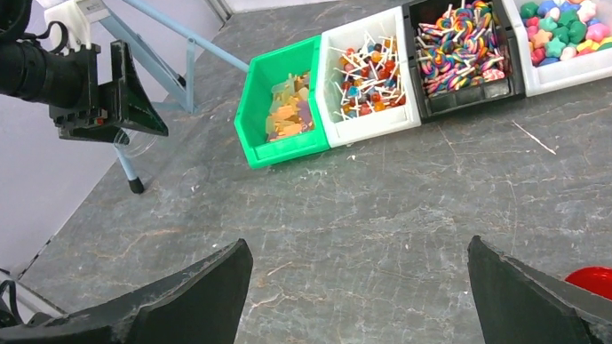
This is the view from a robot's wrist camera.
the white bin at x=388, y=121 forward separation from the jaw tips along the approach axis:
30 centimeters
axial distance tip to the red lid:
7 centimeters
the red lid lateral position vs fingertips:
20 centimeters to the right
the white bin at x=388, y=121 offset from gripper (L/R):
3 centimeters to the right
